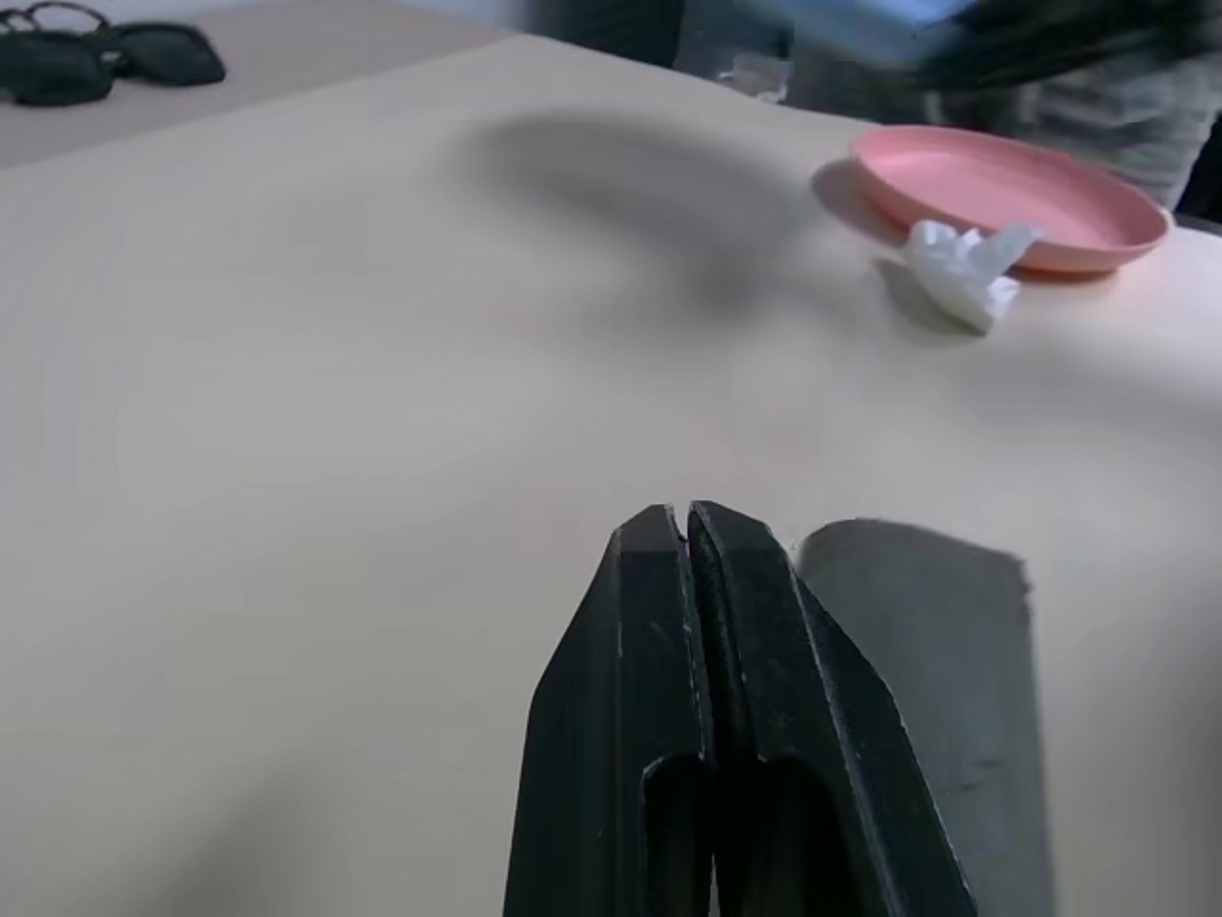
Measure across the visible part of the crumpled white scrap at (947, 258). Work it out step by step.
True size: about 5.5 cm
Edge pixels: (907, 244), (1017, 283)
Apparent size = sqrt((1017 - 907)^2 + (283 - 244)^2) = 117 px
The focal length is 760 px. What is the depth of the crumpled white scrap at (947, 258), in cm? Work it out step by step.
Depth = focal length * true size / apparent size = 760 * 5.5 / 117 = 35.7 cm
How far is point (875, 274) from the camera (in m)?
0.385
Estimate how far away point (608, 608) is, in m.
0.072
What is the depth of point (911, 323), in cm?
34.9
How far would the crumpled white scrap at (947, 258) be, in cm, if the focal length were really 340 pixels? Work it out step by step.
Depth = focal length * true size / apparent size = 340 * 5.5 / 117 = 16.0 cm
